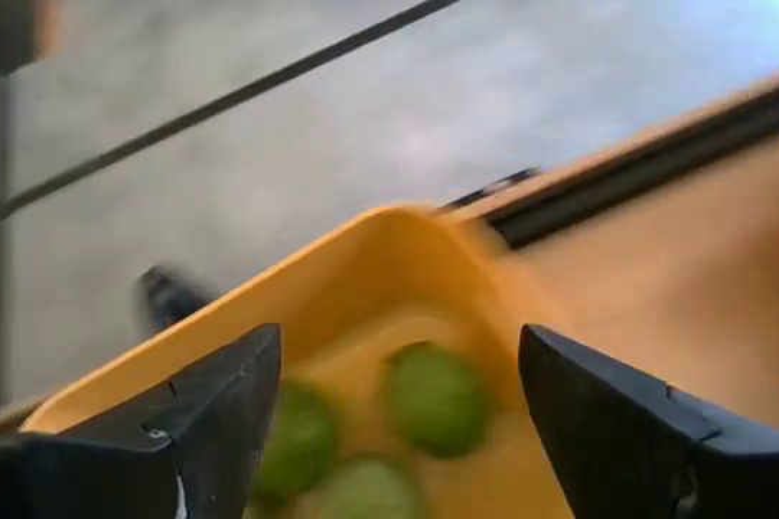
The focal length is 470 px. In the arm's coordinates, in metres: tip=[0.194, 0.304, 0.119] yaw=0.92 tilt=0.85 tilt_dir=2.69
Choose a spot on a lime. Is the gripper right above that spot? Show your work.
Lime: at (434, 395)
Spot straight below the gripper: (438, 415)
Offset right in the picture ≈ -0.001 m
Offset up in the picture ≈ 0.007 m
Picture right, in the arm's axes = (cos(yaw), sin(yaw)) = (cos(0.92), sin(0.92)) = (0.606, 0.796)
Picture up, in the arm's axes = (-sin(yaw), cos(yaw)) = (-0.796, 0.606)
Move = offset right · picture right + offset up · picture up = -0.001 · (0.606, 0.796) + 0.007 · (-0.796, 0.606) = (-0.006, 0.003) m
Target = tip + move = (0.194, 0.304) + (-0.006, 0.003) = (0.188, 0.307) m
Distance to move = √((-0.006)² + 0.003²) = 0.007 m
Lined up (within 0.02 m)? 0.007 < 0.02, so yes
